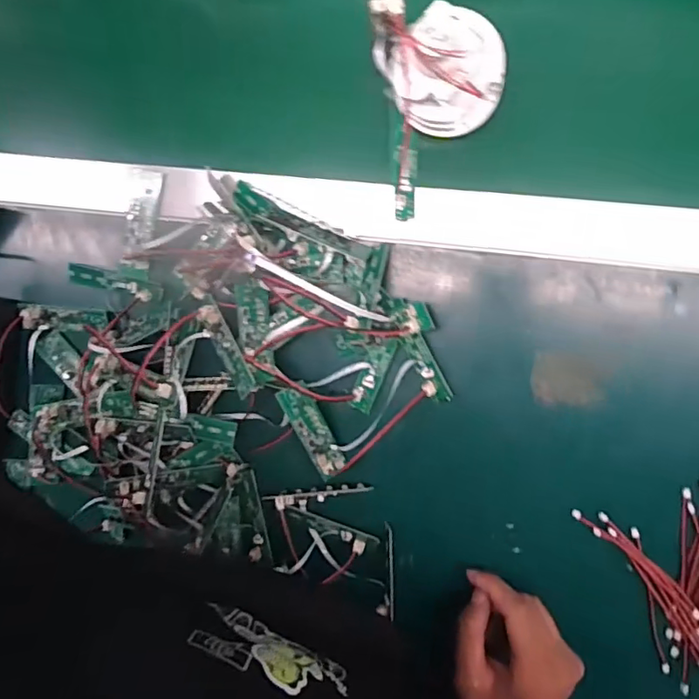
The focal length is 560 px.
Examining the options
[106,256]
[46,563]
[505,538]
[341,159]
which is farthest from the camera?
[341,159]

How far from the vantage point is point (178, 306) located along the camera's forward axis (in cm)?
43.2

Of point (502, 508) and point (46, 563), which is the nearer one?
point (46, 563)

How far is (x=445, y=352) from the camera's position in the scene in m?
0.410

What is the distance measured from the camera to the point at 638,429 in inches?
14.97

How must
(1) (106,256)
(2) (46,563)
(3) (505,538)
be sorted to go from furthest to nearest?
(1) (106,256) > (3) (505,538) > (2) (46,563)

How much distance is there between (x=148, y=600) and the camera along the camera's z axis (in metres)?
0.421

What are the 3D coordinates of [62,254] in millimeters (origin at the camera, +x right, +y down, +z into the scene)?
(-231, -77, 467)

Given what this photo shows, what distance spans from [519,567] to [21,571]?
32.9 centimetres

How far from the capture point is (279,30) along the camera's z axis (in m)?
0.498

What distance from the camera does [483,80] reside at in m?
0.345

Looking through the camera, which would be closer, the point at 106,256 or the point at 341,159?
the point at 106,256

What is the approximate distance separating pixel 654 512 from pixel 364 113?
0.434 metres

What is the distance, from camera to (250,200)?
42.3 cm

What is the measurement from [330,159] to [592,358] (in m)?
0.337

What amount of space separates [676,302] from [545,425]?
0.404 feet

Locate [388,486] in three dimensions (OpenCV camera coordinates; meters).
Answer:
(0.031, 0.104, 0.421)

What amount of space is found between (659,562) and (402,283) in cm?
27.2

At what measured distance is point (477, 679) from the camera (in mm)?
370

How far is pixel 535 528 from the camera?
1.318 ft

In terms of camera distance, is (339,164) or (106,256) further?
(339,164)

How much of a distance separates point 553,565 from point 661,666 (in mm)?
103

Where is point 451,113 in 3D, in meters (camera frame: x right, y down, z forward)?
(0.067, -0.153, 0.354)
